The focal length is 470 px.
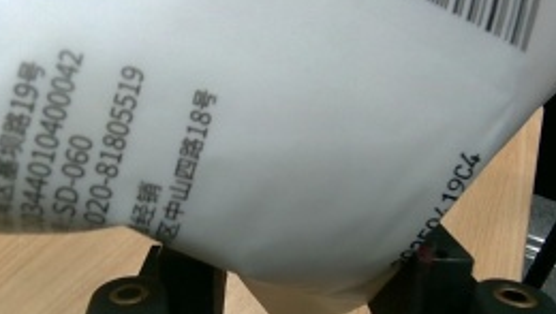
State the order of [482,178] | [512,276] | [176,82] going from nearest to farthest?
1. [176,82]
2. [512,276]
3. [482,178]

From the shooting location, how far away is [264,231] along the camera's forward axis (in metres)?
0.07

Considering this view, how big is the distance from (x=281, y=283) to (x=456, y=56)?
0.157ft

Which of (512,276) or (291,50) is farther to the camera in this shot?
(512,276)

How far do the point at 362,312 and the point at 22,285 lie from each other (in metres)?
0.14

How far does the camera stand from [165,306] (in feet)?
0.22

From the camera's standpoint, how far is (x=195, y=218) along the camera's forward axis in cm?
6.4

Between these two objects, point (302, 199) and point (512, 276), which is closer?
point (302, 199)

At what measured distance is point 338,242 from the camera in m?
0.08

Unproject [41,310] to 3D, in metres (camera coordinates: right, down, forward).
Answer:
(-0.091, 0.059, 0.168)

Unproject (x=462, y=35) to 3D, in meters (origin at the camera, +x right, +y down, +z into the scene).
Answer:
(0.028, -0.018, 0.074)

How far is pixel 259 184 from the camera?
7.0cm

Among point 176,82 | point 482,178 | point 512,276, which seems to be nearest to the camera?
point 176,82

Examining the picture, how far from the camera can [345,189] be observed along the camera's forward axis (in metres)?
0.07

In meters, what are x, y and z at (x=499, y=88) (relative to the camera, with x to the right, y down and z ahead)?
(0.035, -0.011, 0.076)

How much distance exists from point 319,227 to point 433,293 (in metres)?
0.02

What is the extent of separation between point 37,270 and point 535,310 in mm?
183

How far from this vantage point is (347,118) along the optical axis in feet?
0.23

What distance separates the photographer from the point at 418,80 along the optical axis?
0.07 meters

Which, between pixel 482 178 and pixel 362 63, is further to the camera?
pixel 482 178

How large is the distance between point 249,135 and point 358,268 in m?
0.03

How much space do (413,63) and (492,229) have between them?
173 mm

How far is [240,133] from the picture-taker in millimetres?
67
